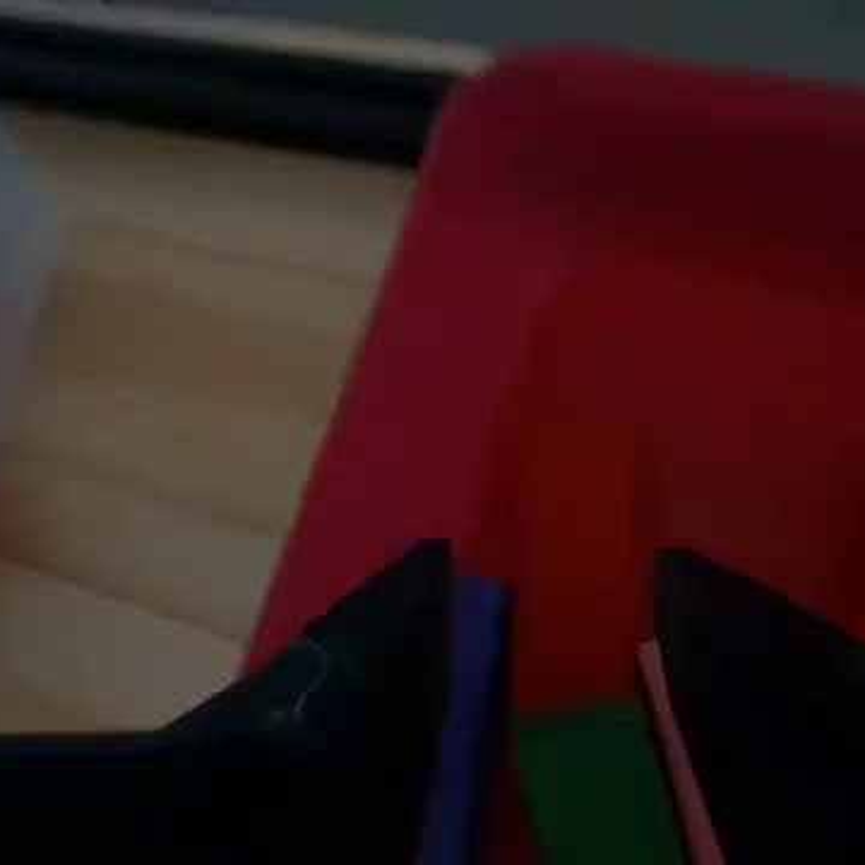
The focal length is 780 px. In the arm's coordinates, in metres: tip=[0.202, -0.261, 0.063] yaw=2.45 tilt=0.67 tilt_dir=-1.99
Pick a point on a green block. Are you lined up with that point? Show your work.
Green block: pixel (582, 767)
Where the gripper would land if lowered vertically: (597, 597)
Error right in the picture ≈ -0.002 m
Error up in the picture ≈ -0.030 m
Picture right, in the arm's axes = (cos(yaw), sin(yaw)) = (cos(2.45), sin(2.45)) = (-0.770, 0.638)
Picture up, in the arm's axes = (-sin(yaw), cos(yaw)) = (-0.638, -0.770)
Move = error right × picture right + error up × picture up = -0.002 × (-0.770, 0.638) + (-0.030) × (-0.638, -0.770) = (0.021, 0.022) m
Goal = tip + move = (0.202, -0.261) + (0.021, 0.022) = (0.223, -0.239) m
Distance to move = √(0.021² + 0.022²) = 0.030 m
Lined up (within 0.02 m)? 0.030 ≥ 0.02, so no
